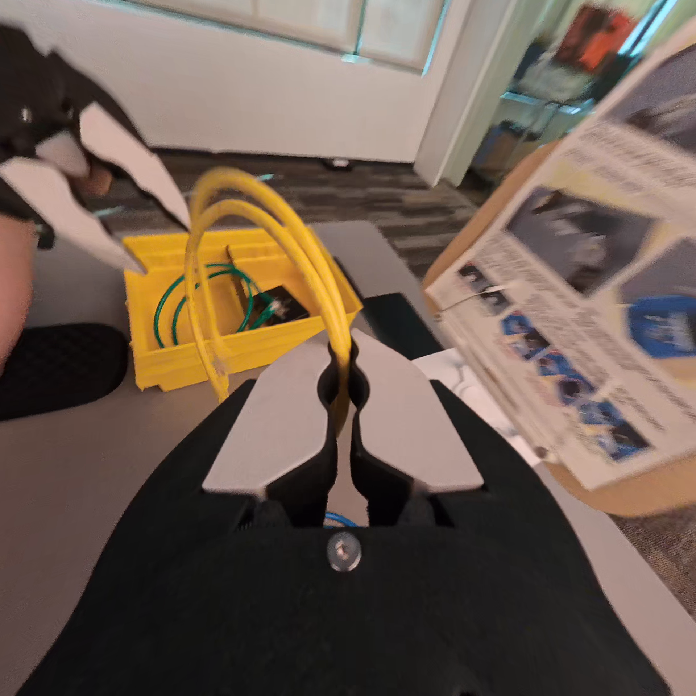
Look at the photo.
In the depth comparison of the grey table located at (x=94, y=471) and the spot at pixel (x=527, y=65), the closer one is the grey table located at (x=94, y=471).
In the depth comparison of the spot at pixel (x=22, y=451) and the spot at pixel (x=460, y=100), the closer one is the spot at pixel (x=22, y=451).
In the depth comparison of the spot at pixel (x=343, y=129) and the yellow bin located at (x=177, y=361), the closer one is the yellow bin located at (x=177, y=361).
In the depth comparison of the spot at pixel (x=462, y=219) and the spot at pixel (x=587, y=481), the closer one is the spot at pixel (x=587, y=481).
